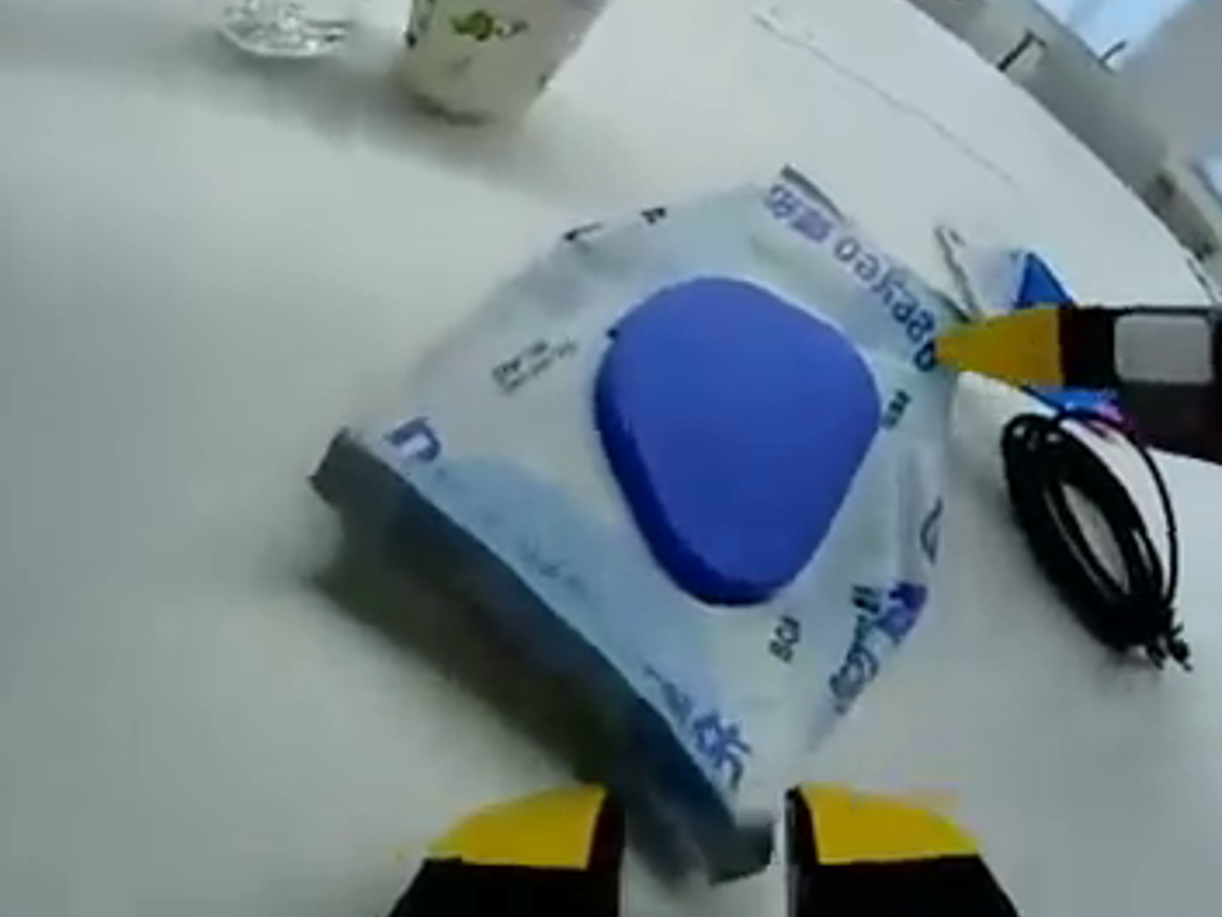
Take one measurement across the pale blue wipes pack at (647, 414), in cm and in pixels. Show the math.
Physical size ≈ 12.3 cm
Edge pixels: (511, 282), (889, 650)
Size in pixels = √((889 - 511)² + (650 - 282)²) = 528 px
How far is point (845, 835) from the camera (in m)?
0.085
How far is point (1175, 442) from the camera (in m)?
0.216
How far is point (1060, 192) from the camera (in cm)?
67.7
